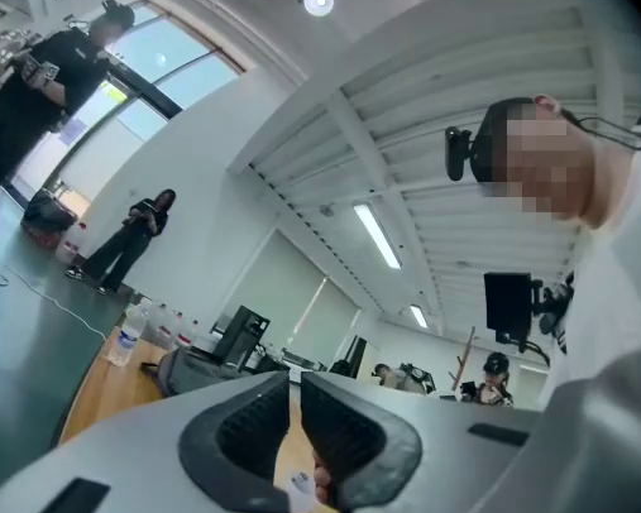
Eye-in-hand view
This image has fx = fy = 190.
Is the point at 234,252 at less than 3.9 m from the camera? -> Yes.
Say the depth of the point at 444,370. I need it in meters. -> About 3.68 m.
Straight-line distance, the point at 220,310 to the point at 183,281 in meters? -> About 0.73 m.
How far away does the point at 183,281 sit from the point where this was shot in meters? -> About 2.28 m.
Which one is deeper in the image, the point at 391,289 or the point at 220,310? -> The point at 391,289.
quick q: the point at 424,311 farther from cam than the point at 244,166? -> Yes.
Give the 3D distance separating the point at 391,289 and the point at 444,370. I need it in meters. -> About 2.39 m.
